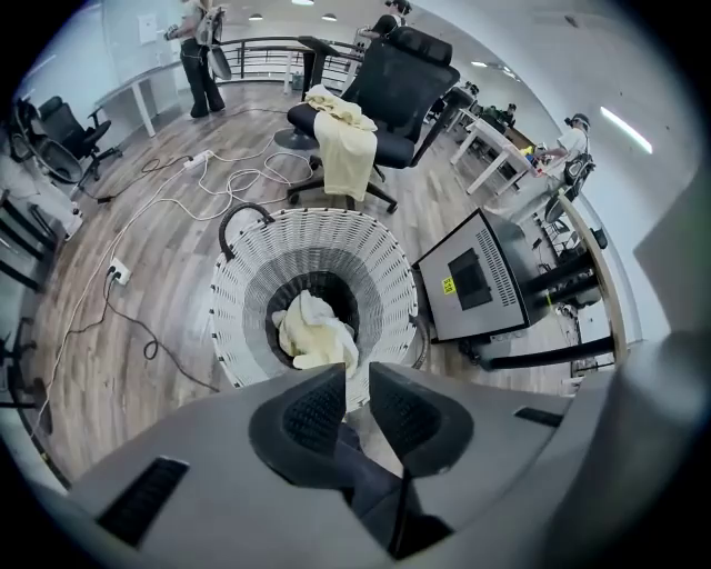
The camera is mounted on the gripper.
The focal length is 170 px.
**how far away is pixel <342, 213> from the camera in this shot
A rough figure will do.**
About 16 inches

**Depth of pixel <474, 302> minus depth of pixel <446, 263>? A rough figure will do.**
About -5 inches

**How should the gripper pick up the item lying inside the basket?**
Reach down through the open top, pinch a raised fold of the fabric and lift it slowly.

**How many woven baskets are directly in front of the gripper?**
There is one woven basket directly in front of the gripper.

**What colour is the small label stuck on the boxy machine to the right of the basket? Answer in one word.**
Yellow

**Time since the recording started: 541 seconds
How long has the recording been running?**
541 seconds

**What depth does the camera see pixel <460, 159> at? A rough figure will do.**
About 104 inches

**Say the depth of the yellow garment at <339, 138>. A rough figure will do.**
About 19 inches

